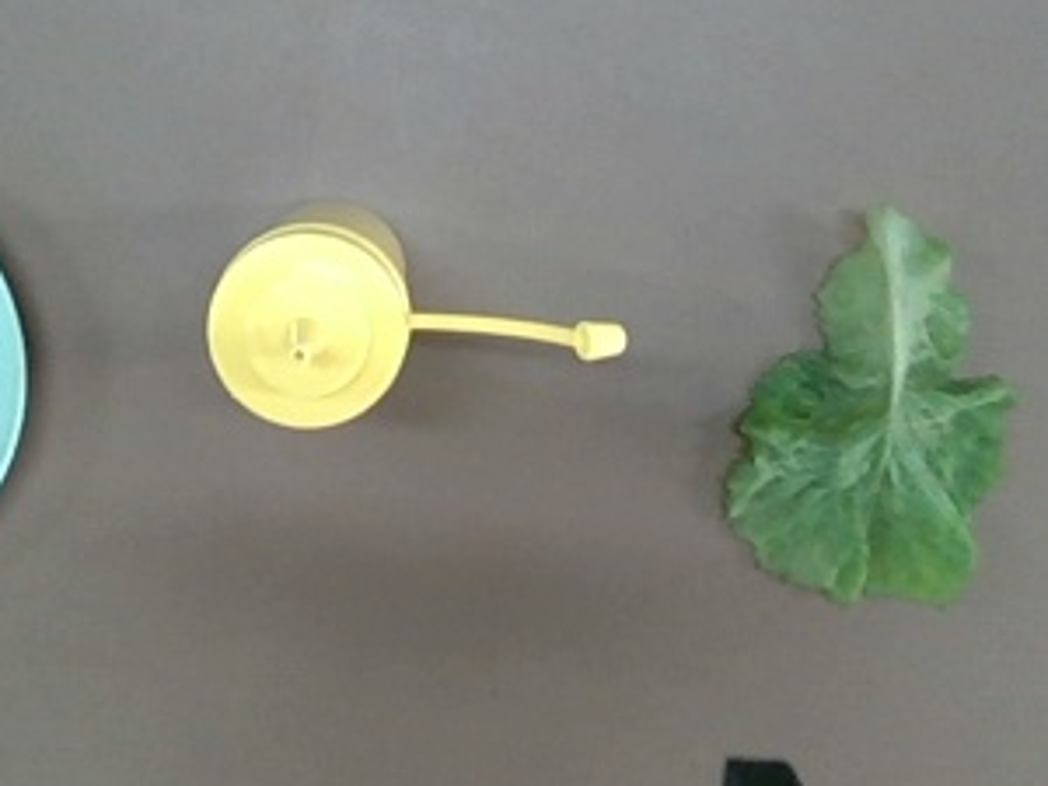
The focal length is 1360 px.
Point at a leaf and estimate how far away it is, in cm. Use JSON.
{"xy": [864, 469], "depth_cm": 56.9}
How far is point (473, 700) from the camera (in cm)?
60.2
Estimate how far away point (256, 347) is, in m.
0.408
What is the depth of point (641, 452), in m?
0.588
